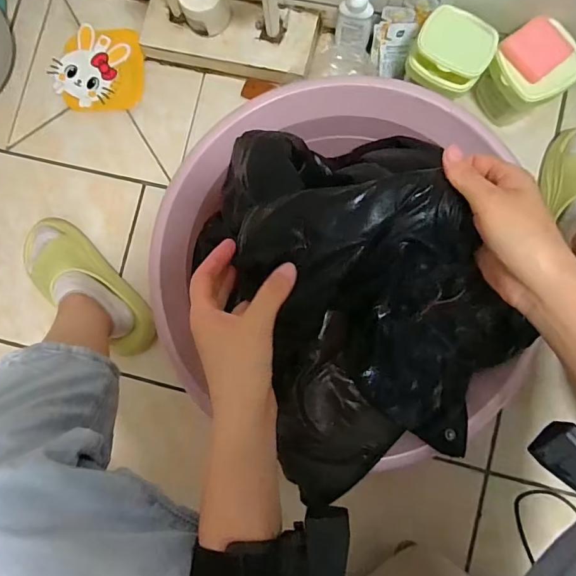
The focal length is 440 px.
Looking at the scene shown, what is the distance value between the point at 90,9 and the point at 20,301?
0.518 metres

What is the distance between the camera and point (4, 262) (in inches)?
27.43

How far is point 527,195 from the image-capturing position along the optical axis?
0.991 feet

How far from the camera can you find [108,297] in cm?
63.8

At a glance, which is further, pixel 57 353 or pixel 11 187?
pixel 11 187

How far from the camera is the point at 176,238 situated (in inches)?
20.92

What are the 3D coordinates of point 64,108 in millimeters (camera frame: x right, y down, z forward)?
(-381, -306, 729)

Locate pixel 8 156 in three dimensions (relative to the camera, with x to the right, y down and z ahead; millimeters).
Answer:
(-473, -223, 723)

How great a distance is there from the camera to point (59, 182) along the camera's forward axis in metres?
0.713

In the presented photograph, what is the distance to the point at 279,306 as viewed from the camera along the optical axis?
12.32 inches

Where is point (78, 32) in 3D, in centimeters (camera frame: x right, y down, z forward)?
(-36.2, -44.1, 73.5)

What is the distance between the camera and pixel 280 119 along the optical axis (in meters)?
0.541

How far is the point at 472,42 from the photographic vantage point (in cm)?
57.2

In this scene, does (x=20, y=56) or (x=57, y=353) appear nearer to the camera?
(x=57, y=353)

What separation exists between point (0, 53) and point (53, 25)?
4.02 inches

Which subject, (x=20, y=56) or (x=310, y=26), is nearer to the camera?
(x=310, y=26)

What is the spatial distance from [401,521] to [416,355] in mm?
430

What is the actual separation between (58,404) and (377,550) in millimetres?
594

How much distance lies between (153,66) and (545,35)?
1.908 feet

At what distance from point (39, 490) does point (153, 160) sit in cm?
56.8

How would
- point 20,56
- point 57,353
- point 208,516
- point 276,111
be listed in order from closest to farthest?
point 208,516 < point 57,353 < point 276,111 < point 20,56

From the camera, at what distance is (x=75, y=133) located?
726 millimetres

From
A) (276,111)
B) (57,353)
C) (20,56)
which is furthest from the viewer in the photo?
(20,56)
